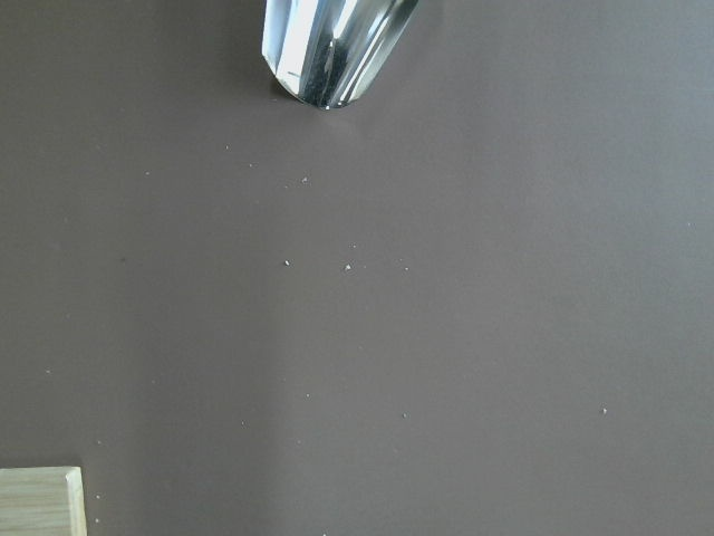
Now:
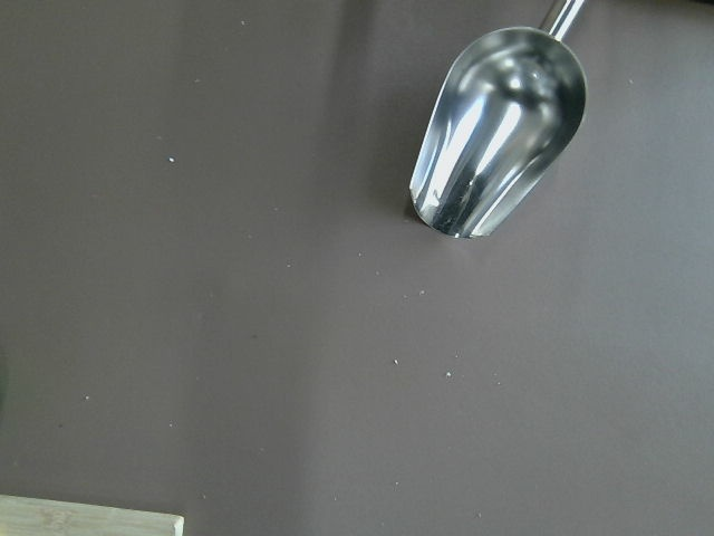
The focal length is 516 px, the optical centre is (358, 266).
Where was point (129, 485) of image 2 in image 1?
[16, 442]
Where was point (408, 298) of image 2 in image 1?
[290, 189]
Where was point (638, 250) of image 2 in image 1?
[547, 92]
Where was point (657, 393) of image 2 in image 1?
[587, 253]
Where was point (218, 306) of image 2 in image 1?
[75, 231]
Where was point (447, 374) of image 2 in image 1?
[347, 268]
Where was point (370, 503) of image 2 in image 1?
[283, 421]
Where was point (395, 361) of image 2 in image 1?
[286, 262]
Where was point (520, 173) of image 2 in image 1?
[388, 15]
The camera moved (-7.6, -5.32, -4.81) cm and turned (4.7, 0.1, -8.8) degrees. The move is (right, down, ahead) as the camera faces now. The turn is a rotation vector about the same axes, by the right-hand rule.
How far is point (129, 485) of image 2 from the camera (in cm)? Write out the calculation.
In image 1: (16, 442)
Lens distortion: small
With the camera's turn undone = (16, 442) rotated by (-4.7, -0.1, 8.8) degrees = (-22, 434)
Disparity in x = -22 - 129 = -151 px
Pixels from centre = -22 - 358 = -380 px
Depth = (focal length * move right - pixels from centre * move ahead) / disparity = (516 * (-7.6) - (-380) * (-4.81)) / (-151) = (-3921.6 - 1827.8) / (-151) = -5749.4 / (-151) = 38.1 cm
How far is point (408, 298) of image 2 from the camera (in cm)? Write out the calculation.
In image 1: (290, 189)
Lens distortion: small
With the camera's turn undone = (290, 189) rotated by (-4.7, -0.1, 8.8) degrees = (299, 222)
Disparity in x = 299 - 408 = -109 px
Pixels from centre = 299 - 358 = -59 px
Depth = (focal length * move right - pixels from centre * move ahead) / disparity = (516 * (-7.6) - (-59) * (-4.81)) / (-109) = (-3921.6 - 283.79) / (-109) = -4205.39 / (-109) = 38.6 cm
